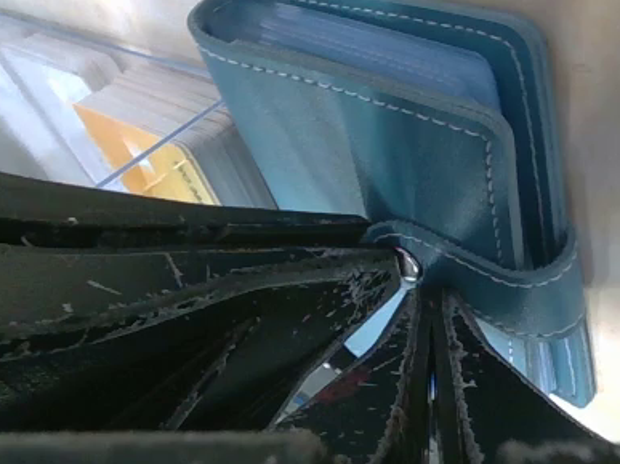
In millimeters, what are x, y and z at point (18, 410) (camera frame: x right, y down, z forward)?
(-36, 23, 99)

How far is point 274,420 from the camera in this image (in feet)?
0.449

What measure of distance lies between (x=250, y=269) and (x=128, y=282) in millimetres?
22

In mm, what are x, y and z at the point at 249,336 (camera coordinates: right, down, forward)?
(-9, 18, 122)

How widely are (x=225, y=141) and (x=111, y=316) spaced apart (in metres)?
0.085

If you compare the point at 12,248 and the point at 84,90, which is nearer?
the point at 12,248

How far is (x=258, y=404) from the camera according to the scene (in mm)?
133

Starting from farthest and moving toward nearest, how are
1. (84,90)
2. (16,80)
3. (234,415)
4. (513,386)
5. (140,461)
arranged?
(16,80) → (84,90) → (234,415) → (513,386) → (140,461)

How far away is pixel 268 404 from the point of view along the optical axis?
0.440ft

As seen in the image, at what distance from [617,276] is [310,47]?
7.3 cm

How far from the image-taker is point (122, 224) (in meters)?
0.110

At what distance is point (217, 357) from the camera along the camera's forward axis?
0.388 feet

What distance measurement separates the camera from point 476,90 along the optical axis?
0.108m

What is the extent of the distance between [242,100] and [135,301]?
62 mm

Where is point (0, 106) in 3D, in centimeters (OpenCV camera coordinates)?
(-12.0, -5.0, 30.3)

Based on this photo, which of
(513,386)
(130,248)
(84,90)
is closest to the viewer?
(513,386)

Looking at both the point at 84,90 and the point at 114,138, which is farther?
the point at 84,90

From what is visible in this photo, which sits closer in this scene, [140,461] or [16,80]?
[140,461]

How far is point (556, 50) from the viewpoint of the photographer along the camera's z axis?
100 millimetres

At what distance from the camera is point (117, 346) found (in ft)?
0.328

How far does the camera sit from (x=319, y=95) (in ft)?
0.412

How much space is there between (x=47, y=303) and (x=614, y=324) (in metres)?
0.104

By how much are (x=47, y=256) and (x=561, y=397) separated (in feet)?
0.388
